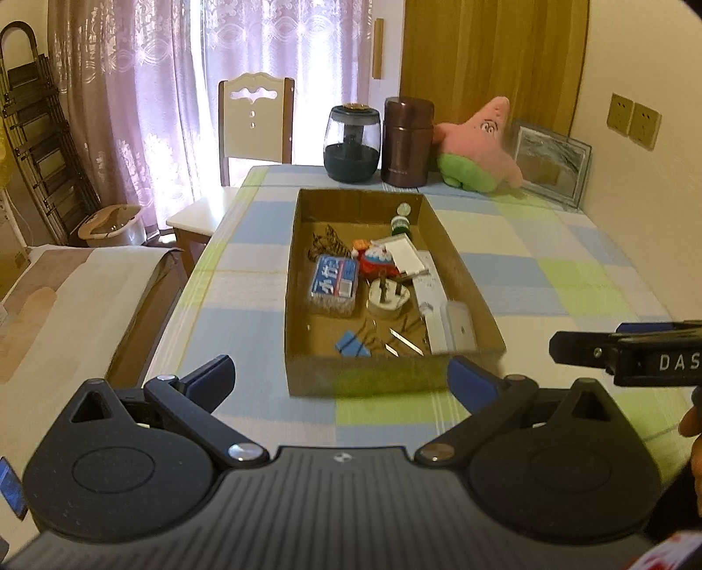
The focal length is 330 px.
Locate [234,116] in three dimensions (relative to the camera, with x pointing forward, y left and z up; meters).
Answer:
(1.264, 0.475, 0.714)

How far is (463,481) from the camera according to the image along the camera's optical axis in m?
0.051

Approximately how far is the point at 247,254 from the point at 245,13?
1381 mm

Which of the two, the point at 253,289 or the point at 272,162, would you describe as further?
the point at 272,162

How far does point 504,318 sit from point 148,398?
1.391ft

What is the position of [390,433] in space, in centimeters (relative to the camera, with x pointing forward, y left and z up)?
(28.2, -4.5, -14.6)

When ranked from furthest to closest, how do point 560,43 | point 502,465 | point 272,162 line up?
point 272,162, point 560,43, point 502,465

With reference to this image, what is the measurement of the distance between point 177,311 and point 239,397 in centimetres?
16.1

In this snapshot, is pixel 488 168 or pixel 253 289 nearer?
pixel 253 289

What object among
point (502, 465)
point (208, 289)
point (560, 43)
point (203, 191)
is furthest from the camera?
point (203, 191)

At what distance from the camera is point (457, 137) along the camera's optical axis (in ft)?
2.133

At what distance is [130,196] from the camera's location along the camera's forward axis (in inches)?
64.88

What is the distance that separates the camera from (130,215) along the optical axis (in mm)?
1623

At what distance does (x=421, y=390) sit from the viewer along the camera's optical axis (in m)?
0.315

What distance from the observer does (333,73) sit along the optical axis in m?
1.330

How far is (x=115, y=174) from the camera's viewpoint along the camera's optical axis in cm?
156.2

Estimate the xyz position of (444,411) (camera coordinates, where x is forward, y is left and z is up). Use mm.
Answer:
(299, -103, -134)

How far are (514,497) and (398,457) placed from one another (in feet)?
0.083

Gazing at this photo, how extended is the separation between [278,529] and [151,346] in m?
0.954

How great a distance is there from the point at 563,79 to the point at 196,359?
0.995m

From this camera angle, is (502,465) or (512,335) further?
(512,335)

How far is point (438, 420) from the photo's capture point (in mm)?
292

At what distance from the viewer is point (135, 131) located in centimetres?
139.9
